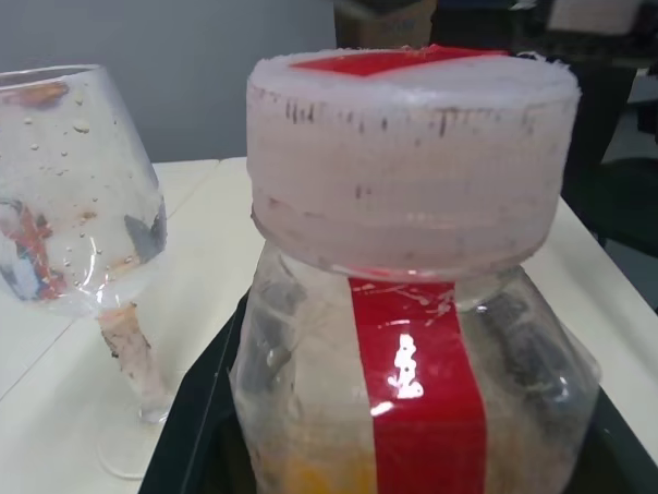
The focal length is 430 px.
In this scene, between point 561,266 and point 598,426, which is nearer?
point 598,426

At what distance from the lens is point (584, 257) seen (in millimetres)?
338

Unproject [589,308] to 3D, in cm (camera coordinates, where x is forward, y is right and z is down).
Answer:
(29.0, 17.8, 4.2)

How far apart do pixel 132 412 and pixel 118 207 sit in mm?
137

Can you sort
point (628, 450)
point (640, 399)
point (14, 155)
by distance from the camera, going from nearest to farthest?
point (628, 450)
point (14, 155)
point (640, 399)

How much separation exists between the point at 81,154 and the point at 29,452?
0.590 feet

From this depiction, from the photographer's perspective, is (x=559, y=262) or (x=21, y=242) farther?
(x=559, y=262)

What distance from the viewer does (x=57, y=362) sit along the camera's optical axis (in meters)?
0.29

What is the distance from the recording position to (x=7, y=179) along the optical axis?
5.83 inches

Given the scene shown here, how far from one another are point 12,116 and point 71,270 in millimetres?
60

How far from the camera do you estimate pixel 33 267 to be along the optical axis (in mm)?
162

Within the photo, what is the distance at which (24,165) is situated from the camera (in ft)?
0.49

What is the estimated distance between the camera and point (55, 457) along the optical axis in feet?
0.76

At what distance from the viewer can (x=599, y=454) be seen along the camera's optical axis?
0.06 meters

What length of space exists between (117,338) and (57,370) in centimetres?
12.3

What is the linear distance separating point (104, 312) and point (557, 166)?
0.619ft

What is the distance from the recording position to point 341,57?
6.7cm

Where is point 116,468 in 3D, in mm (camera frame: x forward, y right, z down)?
(220, -109, 114)

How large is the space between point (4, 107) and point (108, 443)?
0.590 feet

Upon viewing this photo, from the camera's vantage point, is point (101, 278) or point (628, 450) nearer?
point (628, 450)

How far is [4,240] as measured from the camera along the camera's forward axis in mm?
153

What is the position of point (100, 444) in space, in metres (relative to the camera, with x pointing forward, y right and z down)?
(0.234, -0.124, 0.108)

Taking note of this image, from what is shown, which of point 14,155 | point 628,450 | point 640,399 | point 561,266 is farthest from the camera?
point 561,266
